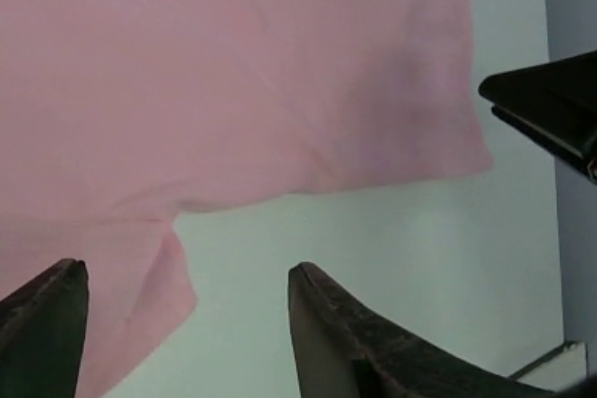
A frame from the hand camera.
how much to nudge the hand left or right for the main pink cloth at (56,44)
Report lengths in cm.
left 6 centimeters

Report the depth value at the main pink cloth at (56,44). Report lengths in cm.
27 centimeters

